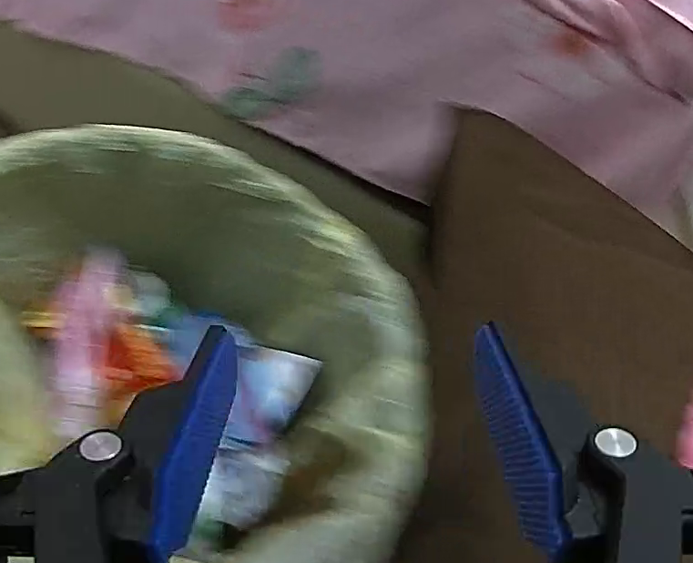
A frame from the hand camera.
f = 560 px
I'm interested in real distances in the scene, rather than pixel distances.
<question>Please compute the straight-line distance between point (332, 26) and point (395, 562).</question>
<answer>Straight line: 46.2 cm.</answer>
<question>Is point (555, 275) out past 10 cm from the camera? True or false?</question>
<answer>True.</answer>
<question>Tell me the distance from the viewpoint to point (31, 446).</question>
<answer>It's 19.6 cm away.</answer>
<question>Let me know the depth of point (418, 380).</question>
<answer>Roughly 23.9 cm.</answer>
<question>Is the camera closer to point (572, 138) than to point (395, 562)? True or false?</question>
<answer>False.</answer>
